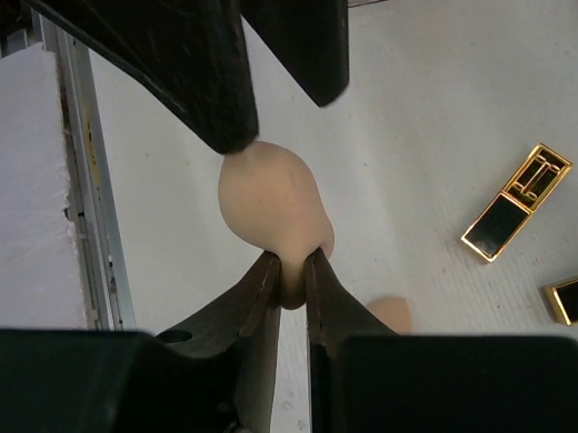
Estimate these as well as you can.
Calculate the distance from the spot at pixel (x=358, y=112) to the tan sponge seen at (x=275, y=204). I need it in mm. Number only.
Answer:
196
Estimate depth: the tan sponge seen at (x=275, y=204). I need it in mm. Number only.
Answer:
128
Does the spot at pixel (x=447, y=33) appear closer to the camera than the spot at pixel (x=221, y=96) in this picture? Yes or no?
Answer:
no
Which lies at a shorter distance from the camera: the spot at pixel (x=122, y=0) or the spot at pixel (x=545, y=281)?
Answer:
spot at pixel (x=122, y=0)
Which is at less depth: the spot at pixel (x=351, y=207) or the spot at pixel (x=18, y=20)?
Answer:
spot at pixel (x=351, y=207)
Estimate depth: the spot at pixel (x=358, y=112). I need it in mm. Number only.
Answer:
303
